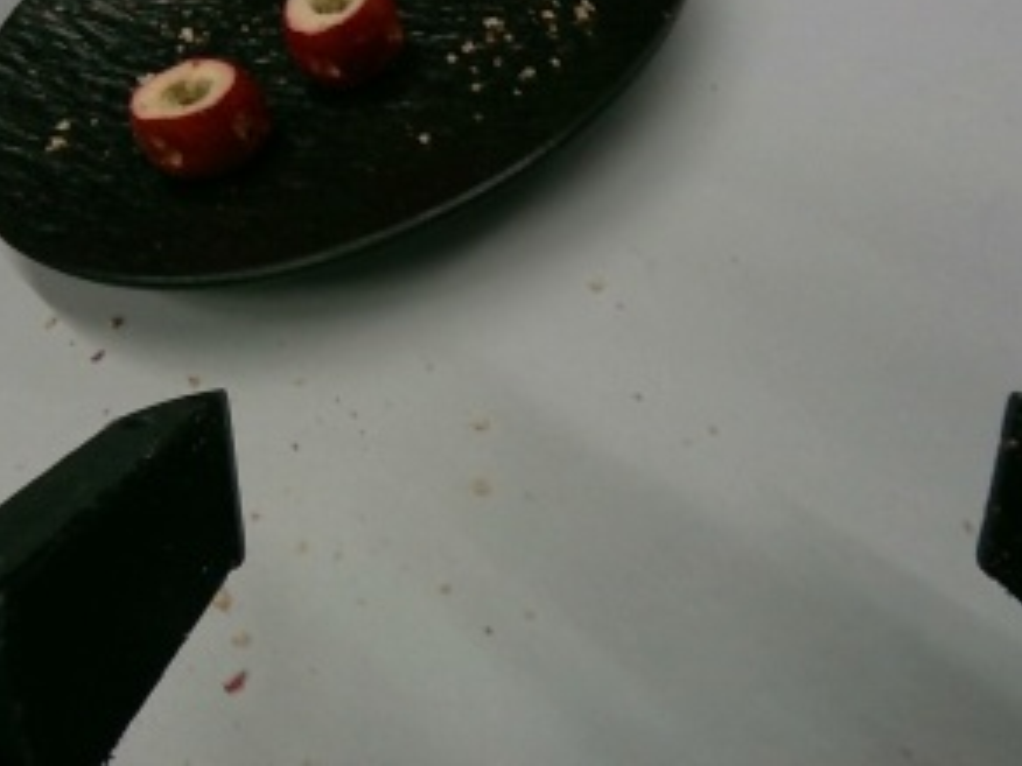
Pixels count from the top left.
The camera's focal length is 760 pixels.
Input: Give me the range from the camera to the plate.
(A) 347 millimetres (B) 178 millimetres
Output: (B)
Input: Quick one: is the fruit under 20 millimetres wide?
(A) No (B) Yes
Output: (A)
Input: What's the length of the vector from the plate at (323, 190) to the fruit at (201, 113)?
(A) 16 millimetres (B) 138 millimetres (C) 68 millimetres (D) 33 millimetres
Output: (D)
